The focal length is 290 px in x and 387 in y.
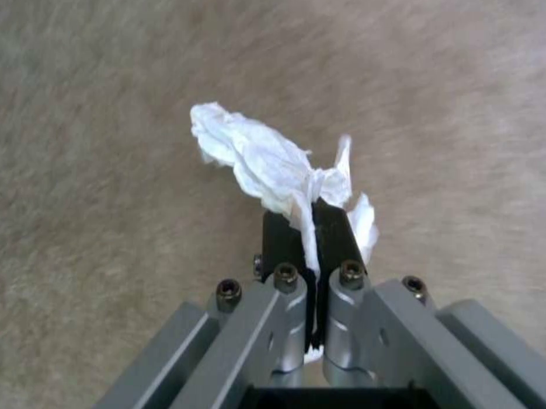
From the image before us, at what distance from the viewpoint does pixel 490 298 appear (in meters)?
0.14

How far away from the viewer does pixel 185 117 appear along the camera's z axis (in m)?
0.15

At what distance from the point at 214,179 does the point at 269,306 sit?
82 mm

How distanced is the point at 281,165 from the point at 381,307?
7.0 centimetres

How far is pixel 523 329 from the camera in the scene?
14.3 centimetres

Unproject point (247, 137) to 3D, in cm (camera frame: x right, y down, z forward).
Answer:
(-1.1, -2.4, 13.3)

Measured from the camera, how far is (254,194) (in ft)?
0.43

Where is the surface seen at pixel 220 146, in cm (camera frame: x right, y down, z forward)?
(-2.5, -2.1, 13.4)

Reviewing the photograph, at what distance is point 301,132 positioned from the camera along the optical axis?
0.530ft

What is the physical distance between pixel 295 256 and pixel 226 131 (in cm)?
5.6

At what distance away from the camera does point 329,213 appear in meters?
0.12

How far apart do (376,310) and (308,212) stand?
0.05 m

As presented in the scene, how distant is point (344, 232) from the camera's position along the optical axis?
0.12 m

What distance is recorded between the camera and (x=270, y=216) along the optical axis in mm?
125

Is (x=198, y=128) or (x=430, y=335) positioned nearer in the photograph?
(x=430, y=335)

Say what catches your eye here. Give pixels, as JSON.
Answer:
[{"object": "floor", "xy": [110, 167]}]
